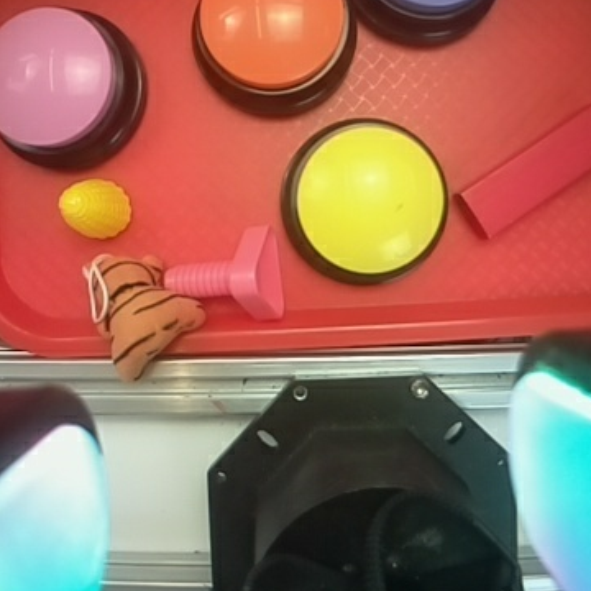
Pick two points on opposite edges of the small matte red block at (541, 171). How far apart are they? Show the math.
True size ≈ 3.0 cm
Edge pixels: (527, 149), (556, 193)
Size in the image = √((556 - 527)² + (193 - 149)²) = 53 px
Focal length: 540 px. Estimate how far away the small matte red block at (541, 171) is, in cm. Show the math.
Depth = focal length · true size / size in the image = 540 · 3.0 / 53 = 30.6 cm
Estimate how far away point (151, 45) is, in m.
0.31
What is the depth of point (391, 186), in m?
0.28
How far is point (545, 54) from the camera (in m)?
0.31
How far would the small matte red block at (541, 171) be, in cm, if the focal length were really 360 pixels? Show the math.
Depth = focal length · true size / size in the image = 360 · 3.0 / 53 = 20.4 cm
